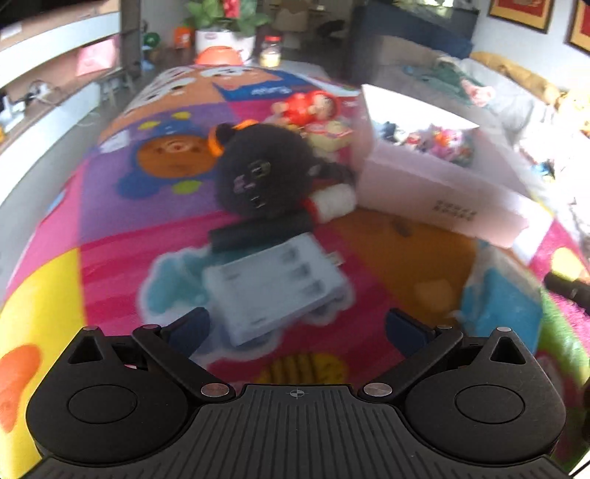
closer to camera: pixel column 162, row 318 or the black bar @ column 260, row 232? Answer in JSON. Answer: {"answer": "pixel column 162, row 318"}
Kindly provide the distance between the black bar @ column 260, row 232 and the bright play mat @ column 111, row 228. In cm, please. Answer in JSON. Answer: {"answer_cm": 11.6}
What is the depth separation between the black plush toy @ column 264, row 175 and the pink box @ column 435, row 195, the farther of the two, in cm? Answer in JSON. Answer: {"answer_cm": 5.5}
How far does the camera sit from pixel column 301, row 11, in cm? Answer in JSON. Answer: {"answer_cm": 255.6}
the depth at the bright play mat @ column 111, row 228, in cm? Answer in JSON. Answer: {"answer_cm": 17.5}
From where the camera is, is pixel column 286, row 119 the more distant one compared to pixel column 246, row 337? Answer in JSON. Answer: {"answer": true}
Could you check which is nearer to the camera, pixel column 172, row 237 or the red doll @ column 313, row 107? Answer in JSON. Answer: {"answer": "pixel column 172, row 237"}
If I'm looking through this camera, how far away is pixel column 289, row 292, in cm? Answer in JSON. Answer: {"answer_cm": 16.7}
